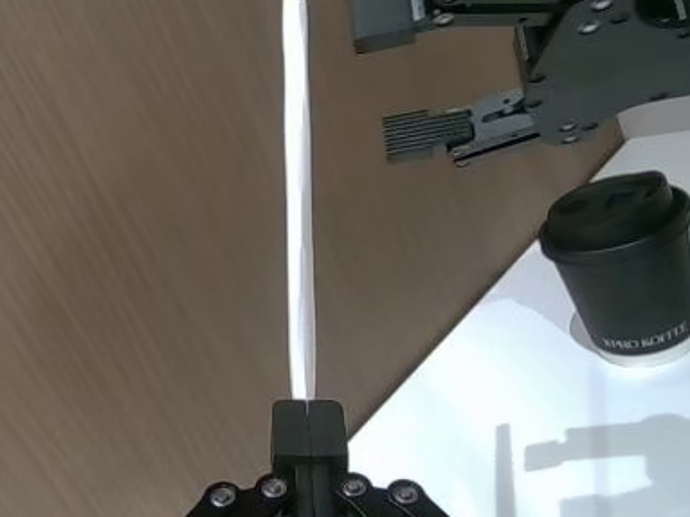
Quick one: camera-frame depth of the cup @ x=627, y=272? about 43 centimeters
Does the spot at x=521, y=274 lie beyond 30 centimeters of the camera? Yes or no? yes
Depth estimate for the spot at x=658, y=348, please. about 45 centimeters
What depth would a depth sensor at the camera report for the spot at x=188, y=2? about 43 centimeters
